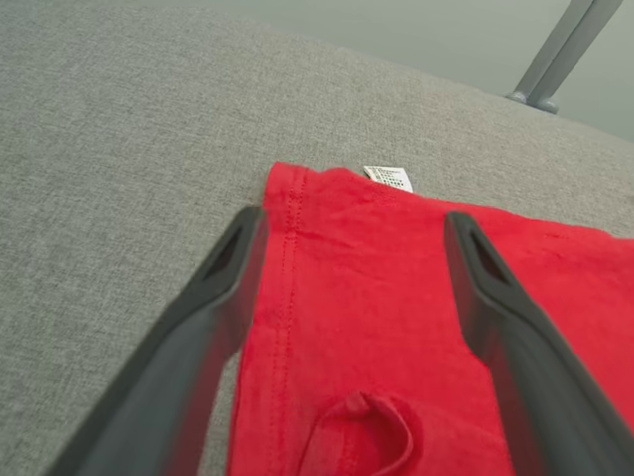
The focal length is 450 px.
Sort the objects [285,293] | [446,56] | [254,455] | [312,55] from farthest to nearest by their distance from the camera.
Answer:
[446,56] → [312,55] → [285,293] → [254,455]

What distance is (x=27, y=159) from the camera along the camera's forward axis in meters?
0.193

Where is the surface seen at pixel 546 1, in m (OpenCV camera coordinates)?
(0.298, -0.306, 0.539)

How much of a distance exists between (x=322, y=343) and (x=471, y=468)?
2.63 inches

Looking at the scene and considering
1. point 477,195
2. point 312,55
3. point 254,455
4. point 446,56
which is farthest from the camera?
point 446,56

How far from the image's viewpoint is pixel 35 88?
0.722 feet

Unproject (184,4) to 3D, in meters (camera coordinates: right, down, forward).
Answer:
(-0.094, -0.165, 0.308)

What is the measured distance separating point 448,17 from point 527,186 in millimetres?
397

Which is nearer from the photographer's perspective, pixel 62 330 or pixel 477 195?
pixel 62 330

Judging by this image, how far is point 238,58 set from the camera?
0.919ft

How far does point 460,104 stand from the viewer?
0.325m

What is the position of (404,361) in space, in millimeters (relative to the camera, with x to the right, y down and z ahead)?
(34, 48, 175)

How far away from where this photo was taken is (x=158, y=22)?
28.4 centimetres

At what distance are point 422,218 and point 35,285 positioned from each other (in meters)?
0.164

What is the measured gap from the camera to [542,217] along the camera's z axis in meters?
0.250

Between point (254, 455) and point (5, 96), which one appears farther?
point (5, 96)

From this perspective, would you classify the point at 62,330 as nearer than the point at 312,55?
Yes

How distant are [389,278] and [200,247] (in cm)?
8.1

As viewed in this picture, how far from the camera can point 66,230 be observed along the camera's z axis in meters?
0.176

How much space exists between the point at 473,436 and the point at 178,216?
0.470 feet

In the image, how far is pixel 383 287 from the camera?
19.3 centimetres

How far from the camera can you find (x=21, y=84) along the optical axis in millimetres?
220

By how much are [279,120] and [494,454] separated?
0.187 metres
